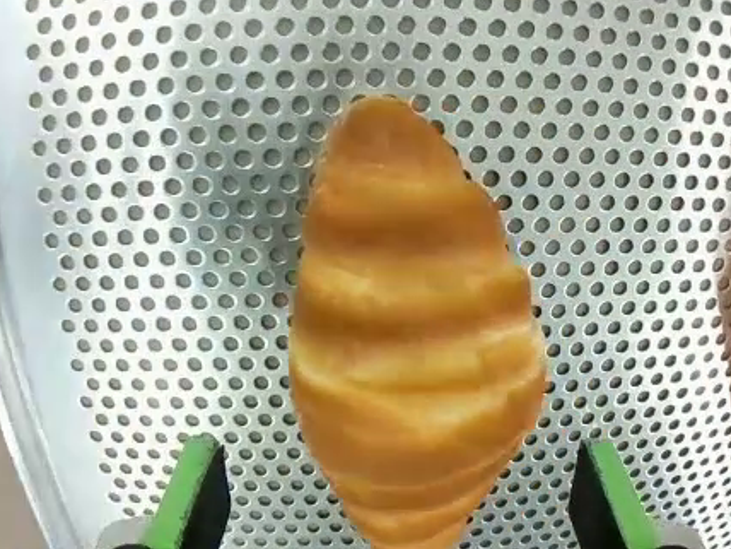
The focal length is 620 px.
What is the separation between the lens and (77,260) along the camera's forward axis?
0.17 m

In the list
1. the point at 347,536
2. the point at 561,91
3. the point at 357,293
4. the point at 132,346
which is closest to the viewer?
the point at 357,293

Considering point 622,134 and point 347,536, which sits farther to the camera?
point 347,536

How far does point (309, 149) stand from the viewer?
0.541 feet

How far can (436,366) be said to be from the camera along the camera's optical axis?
5.48 inches

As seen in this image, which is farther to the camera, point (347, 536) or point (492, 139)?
point (347, 536)

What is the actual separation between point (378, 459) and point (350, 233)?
5.5cm

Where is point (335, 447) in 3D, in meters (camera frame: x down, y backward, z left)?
(0.043, -0.150, 0.008)

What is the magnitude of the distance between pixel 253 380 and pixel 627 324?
0.12 m

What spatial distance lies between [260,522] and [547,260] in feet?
0.45

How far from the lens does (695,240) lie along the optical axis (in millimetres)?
179

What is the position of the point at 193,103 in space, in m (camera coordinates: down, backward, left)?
(-0.046, -0.158, 0.047)

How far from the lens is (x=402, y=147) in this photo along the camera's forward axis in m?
0.14

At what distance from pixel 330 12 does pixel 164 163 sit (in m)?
0.06

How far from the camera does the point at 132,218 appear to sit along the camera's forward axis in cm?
17.0

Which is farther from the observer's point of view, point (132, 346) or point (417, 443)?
point (132, 346)

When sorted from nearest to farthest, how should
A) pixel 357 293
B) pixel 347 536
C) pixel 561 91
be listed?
pixel 357 293
pixel 561 91
pixel 347 536

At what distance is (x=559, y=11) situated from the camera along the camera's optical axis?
0.15m

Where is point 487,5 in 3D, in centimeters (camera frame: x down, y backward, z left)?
(-7.3, -15.4, -3.2)

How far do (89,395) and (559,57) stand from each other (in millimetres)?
179

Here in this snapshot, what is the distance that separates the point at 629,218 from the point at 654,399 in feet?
0.23

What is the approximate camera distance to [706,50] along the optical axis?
15.9cm

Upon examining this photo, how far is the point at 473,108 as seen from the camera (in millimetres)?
165
